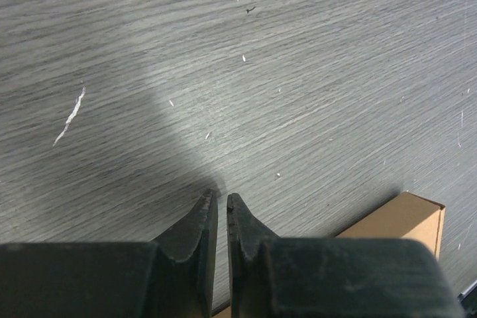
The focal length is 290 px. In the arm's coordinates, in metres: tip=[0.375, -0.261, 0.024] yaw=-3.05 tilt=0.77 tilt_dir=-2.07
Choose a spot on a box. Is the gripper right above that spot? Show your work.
Box: pixel (409, 218)
Spot straight below the gripper: (214, 191)
Gap right in the picture: about 0.153 m
Gap up in the picture: about -0.042 m
Picture right, in the arm's axes = (cos(yaw), sin(yaw)) = (cos(-3.05), sin(-3.05)) = (-0.996, -0.091)
Picture up, in the arm's axes = (-sin(yaw), cos(yaw)) = (0.091, -0.996)
Move = gap right * picture right + gap up * picture up = 0.153 * (-0.996, -0.091) + (-0.042) * (0.091, -0.996) = (-0.156, 0.028) m
Goal = tip + move = (0.375, -0.261) + (-0.156, 0.028) = (0.219, -0.233) m
Distance to move = sqrt((-0.156)^2 + 0.028^2) = 0.158 m
Lined up (within 0.02 m)? 0.158 >= 0.02, so no
